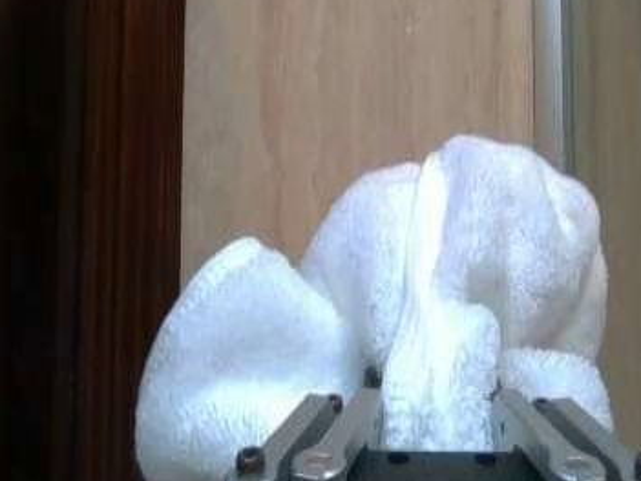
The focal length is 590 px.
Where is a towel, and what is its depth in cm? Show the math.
Pixel: (453, 271)
Endpoints: (140, 464), (599, 247)
Span in pixels = √((599 − 140)² + (464 − 247)²) = 508 px
Real span ≈ 17.7 cm
Depth = focal length × real span / span in pixels = 590 × 17.7 / 508 = 20.6 cm
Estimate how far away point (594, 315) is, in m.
0.232
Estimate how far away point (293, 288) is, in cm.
21.0
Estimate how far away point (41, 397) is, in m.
0.398
